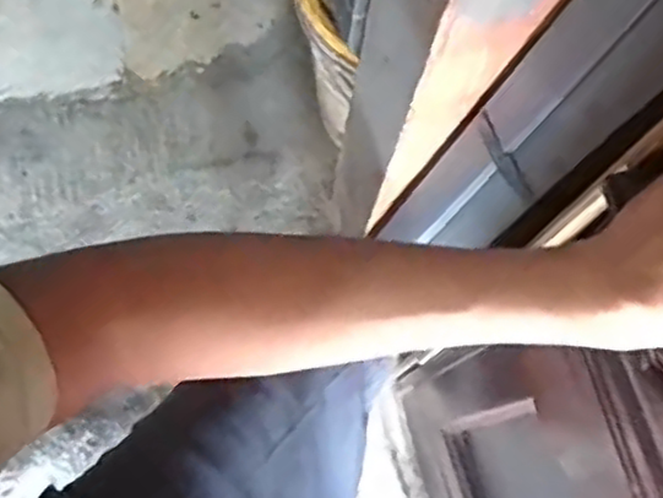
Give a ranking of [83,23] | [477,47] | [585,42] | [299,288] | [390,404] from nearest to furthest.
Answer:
[299,288] < [585,42] < [477,47] < [390,404] < [83,23]

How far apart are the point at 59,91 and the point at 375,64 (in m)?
0.690

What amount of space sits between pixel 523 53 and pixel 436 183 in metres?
0.186

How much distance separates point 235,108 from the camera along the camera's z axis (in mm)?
1320

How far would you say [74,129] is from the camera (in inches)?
49.83

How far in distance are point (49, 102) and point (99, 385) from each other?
1.007 metres

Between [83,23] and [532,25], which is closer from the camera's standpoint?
[532,25]

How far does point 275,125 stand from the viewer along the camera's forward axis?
1313 mm

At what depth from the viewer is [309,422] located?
661 millimetres

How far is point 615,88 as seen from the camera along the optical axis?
0.547 metres

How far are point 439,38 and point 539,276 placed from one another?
26.2 cm

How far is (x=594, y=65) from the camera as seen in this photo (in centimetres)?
56.2

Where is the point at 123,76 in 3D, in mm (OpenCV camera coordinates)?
(-347, -287, 1295)

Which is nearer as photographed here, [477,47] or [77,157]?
[477,47]

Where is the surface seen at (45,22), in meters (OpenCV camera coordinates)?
(-0.477, -0.378, 1.295)

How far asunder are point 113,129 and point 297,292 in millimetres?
969

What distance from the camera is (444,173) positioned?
777mm

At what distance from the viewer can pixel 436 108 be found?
0.709 meters

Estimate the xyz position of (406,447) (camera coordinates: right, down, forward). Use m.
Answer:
(0.106, 0.283, 1.130)

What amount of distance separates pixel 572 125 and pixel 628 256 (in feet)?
0.770

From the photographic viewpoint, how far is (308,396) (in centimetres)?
66.6

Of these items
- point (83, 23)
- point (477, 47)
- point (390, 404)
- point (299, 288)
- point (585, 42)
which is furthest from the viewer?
point (83, 23)

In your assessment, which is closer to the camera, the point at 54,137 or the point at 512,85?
the point at 512,85
